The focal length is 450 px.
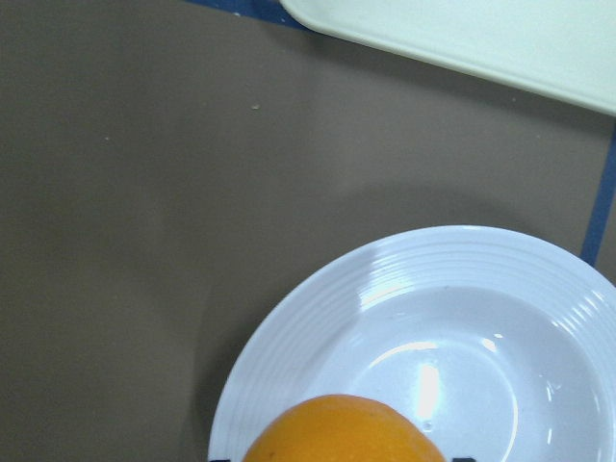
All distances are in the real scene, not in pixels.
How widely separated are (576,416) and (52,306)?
0.270 metres

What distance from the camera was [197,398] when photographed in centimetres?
23.2

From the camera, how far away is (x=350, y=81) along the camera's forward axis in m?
0.223

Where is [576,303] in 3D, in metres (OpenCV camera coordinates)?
(0.125, 0.033, 0.208)

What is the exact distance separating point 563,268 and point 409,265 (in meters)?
0.071

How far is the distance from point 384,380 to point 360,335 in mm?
34

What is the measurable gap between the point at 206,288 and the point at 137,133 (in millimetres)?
84

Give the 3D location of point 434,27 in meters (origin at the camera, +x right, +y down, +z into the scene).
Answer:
(0.062, -0.102, 0.220)

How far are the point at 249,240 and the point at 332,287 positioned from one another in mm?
55

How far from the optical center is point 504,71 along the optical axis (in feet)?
0.735

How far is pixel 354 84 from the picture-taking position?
224mm

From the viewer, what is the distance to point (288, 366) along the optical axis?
201 millimetres

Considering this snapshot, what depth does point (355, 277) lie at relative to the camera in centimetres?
19.7

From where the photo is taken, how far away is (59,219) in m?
0.221

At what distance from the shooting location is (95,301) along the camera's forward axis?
0.226m

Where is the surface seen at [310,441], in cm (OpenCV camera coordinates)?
(0.1, 6.3, 13.4)

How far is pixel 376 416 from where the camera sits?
0.144 meters

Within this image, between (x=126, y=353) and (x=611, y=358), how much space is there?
0.783 ft
